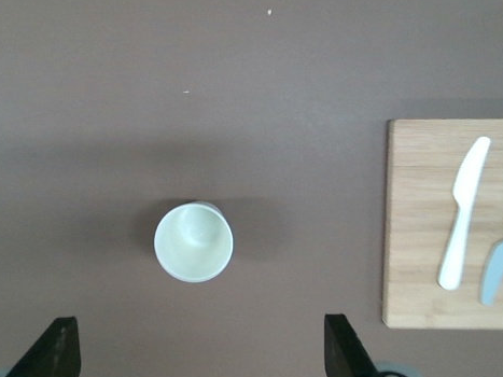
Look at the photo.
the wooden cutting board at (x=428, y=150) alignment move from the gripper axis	23.2 centimetres to the right, 4.8 centimetres up
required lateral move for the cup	left
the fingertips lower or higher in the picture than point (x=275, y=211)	lower
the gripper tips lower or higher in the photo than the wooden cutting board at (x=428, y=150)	lower
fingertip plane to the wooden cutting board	29.6 centimetres
